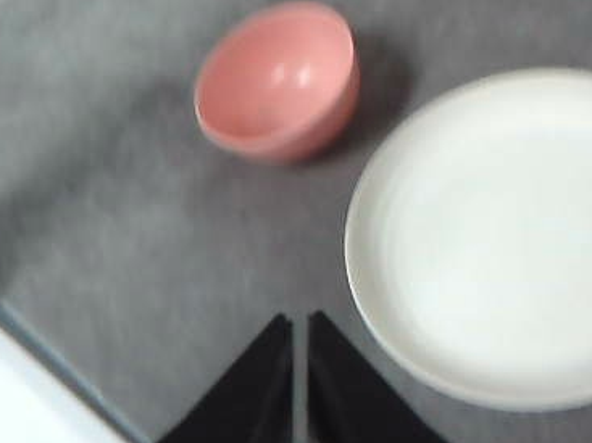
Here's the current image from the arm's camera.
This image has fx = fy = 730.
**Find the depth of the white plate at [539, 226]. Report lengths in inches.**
16.1 in

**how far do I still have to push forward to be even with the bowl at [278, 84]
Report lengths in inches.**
16.9 in

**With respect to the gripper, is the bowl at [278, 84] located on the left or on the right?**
left

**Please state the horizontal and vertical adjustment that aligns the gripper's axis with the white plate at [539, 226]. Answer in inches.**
right 5.4 in, then down 4.3 in

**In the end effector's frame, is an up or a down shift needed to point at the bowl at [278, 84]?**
down

